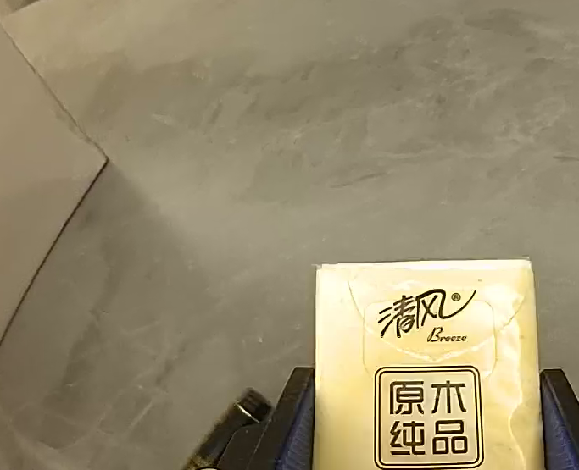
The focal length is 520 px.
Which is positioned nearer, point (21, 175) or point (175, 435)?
point (175, 435)

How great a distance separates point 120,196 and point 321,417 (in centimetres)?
18.9

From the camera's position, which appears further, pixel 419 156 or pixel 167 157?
pixel 167 157

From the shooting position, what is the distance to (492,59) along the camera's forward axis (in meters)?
0.213

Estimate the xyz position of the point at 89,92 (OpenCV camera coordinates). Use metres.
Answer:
(-0.145, -0.097, 0.341)

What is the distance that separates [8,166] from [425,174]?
0.195m

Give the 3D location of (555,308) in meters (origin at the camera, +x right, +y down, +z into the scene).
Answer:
(0.082, 0.023, 0.146)

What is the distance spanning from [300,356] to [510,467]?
0.302 ft

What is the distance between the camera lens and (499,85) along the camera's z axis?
20.3cm

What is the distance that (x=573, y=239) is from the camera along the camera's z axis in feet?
0.511

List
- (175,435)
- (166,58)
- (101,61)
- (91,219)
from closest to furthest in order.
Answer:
(175,435) → (91,219) → (166,58) → (101,61)

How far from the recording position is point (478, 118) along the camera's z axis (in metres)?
0.198

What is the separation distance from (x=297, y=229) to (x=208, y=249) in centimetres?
4.0

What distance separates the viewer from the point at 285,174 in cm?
22.2

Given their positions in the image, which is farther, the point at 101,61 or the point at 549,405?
the point at 101,61

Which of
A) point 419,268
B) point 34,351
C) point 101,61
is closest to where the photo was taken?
point 419,268

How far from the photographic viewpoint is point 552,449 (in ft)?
0.284

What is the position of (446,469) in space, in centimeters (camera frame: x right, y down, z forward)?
(3.0, 4.8, 9.5)

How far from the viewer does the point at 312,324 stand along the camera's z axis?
0.585ft

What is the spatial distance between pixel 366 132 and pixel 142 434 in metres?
0.151

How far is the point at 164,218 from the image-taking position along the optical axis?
23.8 centimetres

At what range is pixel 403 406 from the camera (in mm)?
103

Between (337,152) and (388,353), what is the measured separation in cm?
12.3
